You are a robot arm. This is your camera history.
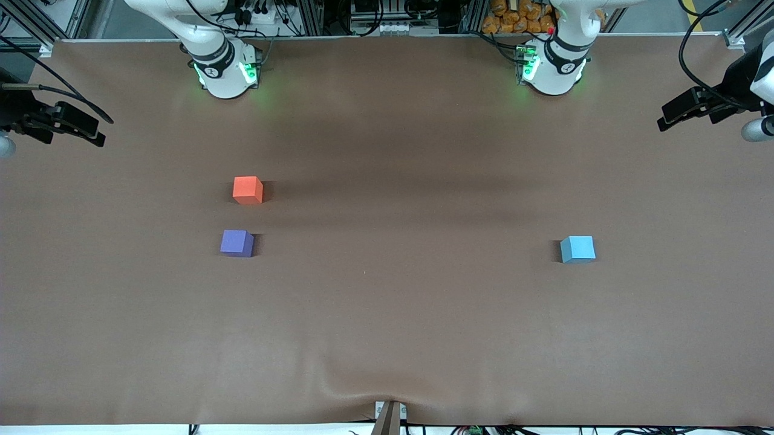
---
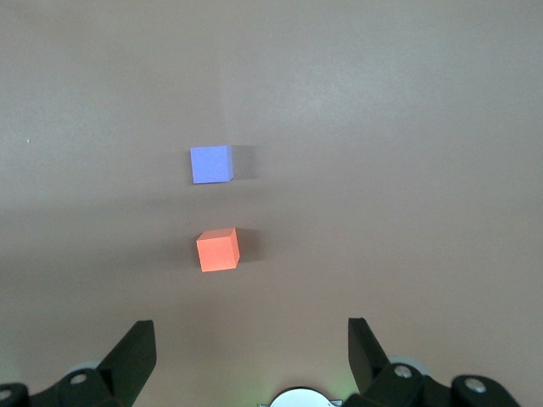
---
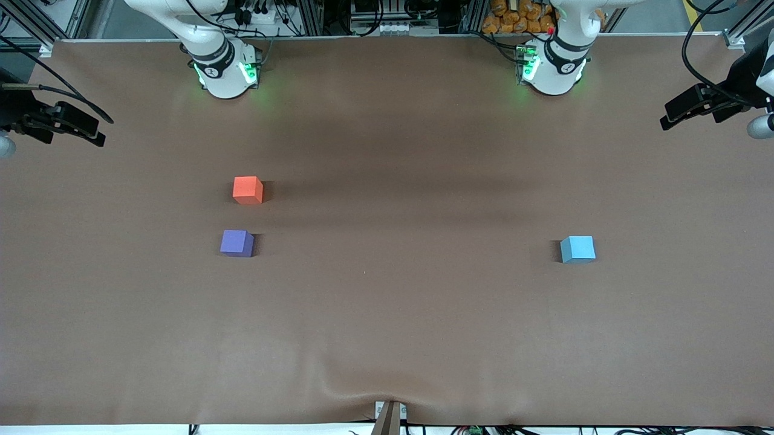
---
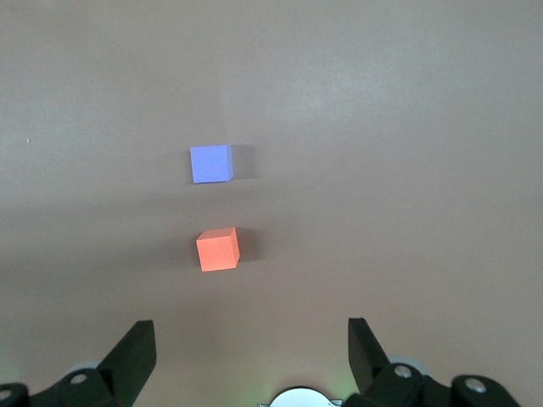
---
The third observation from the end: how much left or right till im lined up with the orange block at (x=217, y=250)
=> Approximately 84 mm to the left.
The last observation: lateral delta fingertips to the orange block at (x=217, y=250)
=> It's 84 mm to the left.
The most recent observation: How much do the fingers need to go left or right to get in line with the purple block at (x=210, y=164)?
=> Estimate: 90 mm to the left.
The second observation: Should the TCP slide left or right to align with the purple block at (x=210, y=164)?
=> My answer: left.
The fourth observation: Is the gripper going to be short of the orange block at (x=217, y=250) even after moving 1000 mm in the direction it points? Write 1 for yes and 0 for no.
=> 0
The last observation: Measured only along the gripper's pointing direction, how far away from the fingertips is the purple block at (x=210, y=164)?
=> 399 mm in the pointing direction.
